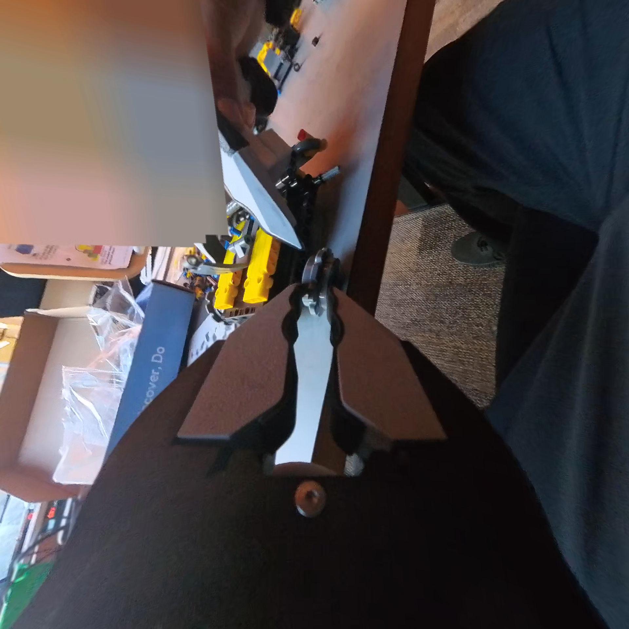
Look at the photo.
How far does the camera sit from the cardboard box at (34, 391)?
~21.4 in

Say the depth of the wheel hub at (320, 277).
~5.7 in

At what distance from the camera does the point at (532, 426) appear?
~6.4 in

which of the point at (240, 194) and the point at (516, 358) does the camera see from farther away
The point at (516, 358)

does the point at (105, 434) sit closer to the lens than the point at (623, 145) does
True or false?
False

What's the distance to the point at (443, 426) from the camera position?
~2.6 in

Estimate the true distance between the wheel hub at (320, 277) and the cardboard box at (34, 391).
~28.6 in

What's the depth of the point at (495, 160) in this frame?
~10.2 in

